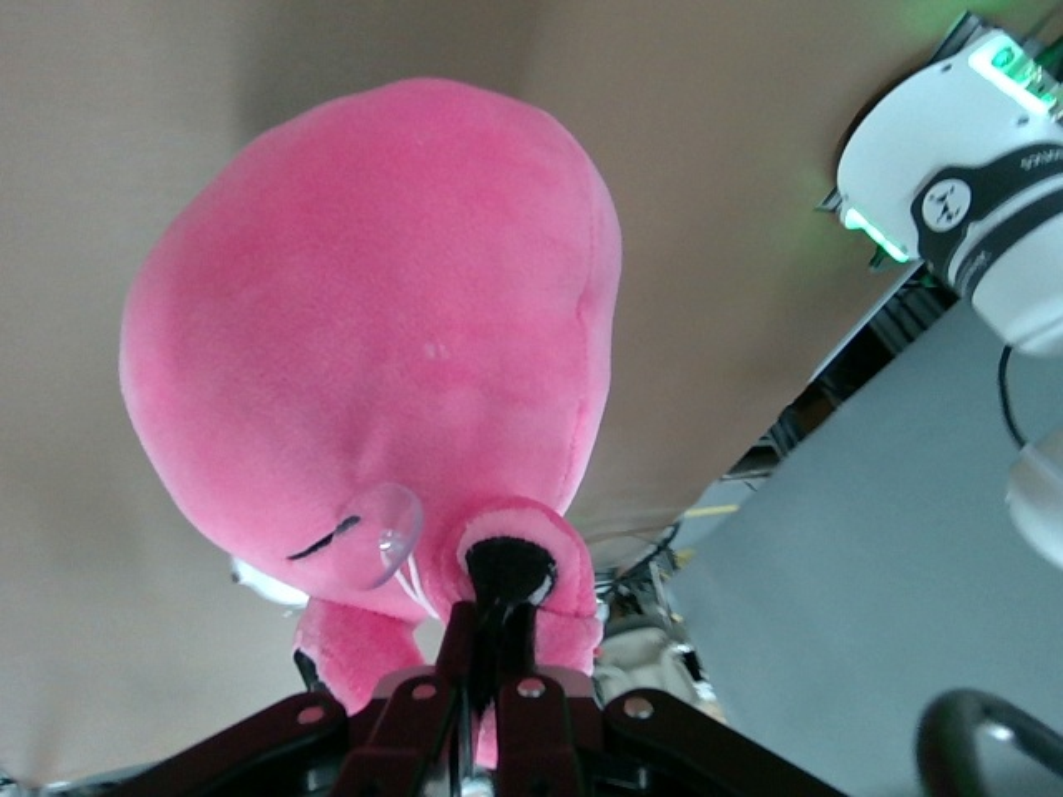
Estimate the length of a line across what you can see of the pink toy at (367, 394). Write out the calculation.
True size ≈ 15.1 cm
Endpoints: (121, 381), (604, 408)
Apparent size = √((604 − 121)² + (408 − 381)²) = 484 px
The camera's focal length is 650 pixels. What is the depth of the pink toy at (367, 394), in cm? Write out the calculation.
Distance from the camera = focal length × true size ÷ apparent size = 650 × 15.1 ÷ 484 = 20.3 cm
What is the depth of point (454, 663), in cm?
12.9
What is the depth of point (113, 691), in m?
1.09
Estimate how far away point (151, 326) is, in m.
0.19
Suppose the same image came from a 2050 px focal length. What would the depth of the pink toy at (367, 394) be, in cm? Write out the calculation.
Distance from the camera = focal length × true size ÷ apparent size = 2050 × 15.1 ÷ 484 = 64.0 cm
